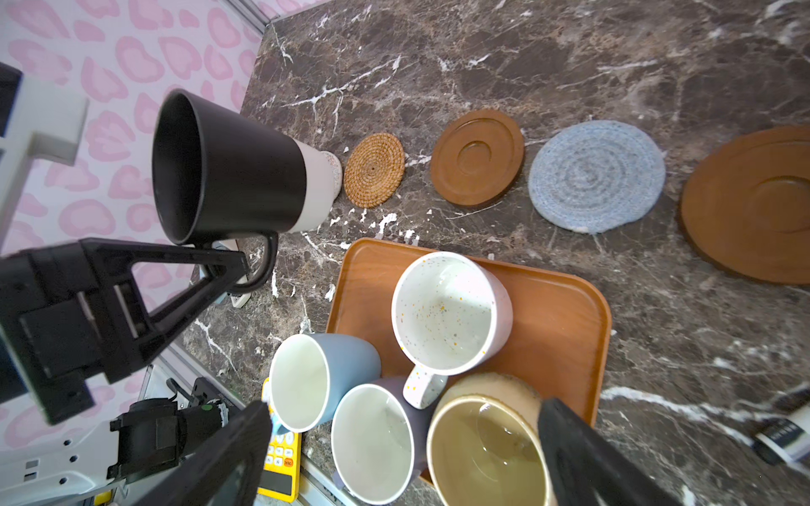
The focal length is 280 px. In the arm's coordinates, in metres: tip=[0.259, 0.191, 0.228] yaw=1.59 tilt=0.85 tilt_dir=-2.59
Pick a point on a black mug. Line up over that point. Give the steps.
Black mug: pixel (228, 171)
Where the gripper would land: (514, 359)
Gap right in the picture ≈ -0.109 m
Gap up in the picture ≈ 0.108 m
Picture right, in the arm's axes = (cos(yaw), sin(yaw)) = (cos(1.59), sin(1.59)) = (-0.019, 1.000)
Picture up, in the arm's axes = (-sin(yaw), cos(yaw)) = (-1.000, -0.019)
Move = gap right * picture right + gap up * picture up = -0.109 * (-0.019, 1.000) + 0.108 * (-1.000, -0.019) = (-0.106, -0.111) m
Goal = tip + move = (0.259, 0.191) + (-0.106, -0.111) = (0.153, 0.080) m
Distance to move = sqrt((-0.106)^2 + (-0.111)^2) = 0.153 m
Lined up before moving (within 0.02 m)? 0.153 >= 0.02, so no
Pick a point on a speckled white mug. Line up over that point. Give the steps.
Speckled white mug: pixel (446, 311)
Where the gripper would land: (514, 359)
Gap right in the picture ≈ -0.065 m
Gap up in the picture ≈ 0.044 m
Picture right, in the arm's axes = (cos(yaw), sin(yaw)) = (cos(1.59), sin(1.59)) = (-0.019, 1.000)
Picture up, in the arm's axes = (-sin(yaw), cos(yaw)) = (-1.000, -0.019)
Move = gap right * picture right + gap up * picture up = -0.065 * (-0.019, 1.000) + 0.044 * (-1.000, -0.019) = (-0.043, -0.066) m
Goal = tip + move = (0.259, 0.191) + (-0.043, -0.066) = (0.216, 0.125) m
Distance to move = sqrt((-0.043)^2 + (-0.066)^2) = 0.079 m
Lined up before moving (within 0.02 m)? 0.079 >= 0.02, so no
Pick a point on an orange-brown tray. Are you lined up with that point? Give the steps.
Orange-brown tray: pixel (557, 316)
Where the gripper would land: (514, 359)
Gap right in the picture ≈ 0.042 m
Gap up in the picture ≈ 0.038 m
Picture right, in the arm's axes = (cos(yaw), sin(yaw)) = (cos(1.59), sin(1.59)) = (-0.019, 1.000)
Picture up, in the arm's axes = (-sin(yaw), cos(yaw)) = (-1.000, -0.019)
Move = gap right * picture right + gap up * picture up = 0.042 * (-0.019, 1.000) + 0.038 * (-1.000, -0.019) = (-0.039, 0.041) m
Goal = tip + move = (0.259, 0.191) + (-0.039, 0.041) = (0.220, 0.232) m
Distance to move = sqrt((-0.039)^2 + 0.041^2) = 0.057 m
Lined up (within 0.02 m)? 0.057 >= 0.02, so no
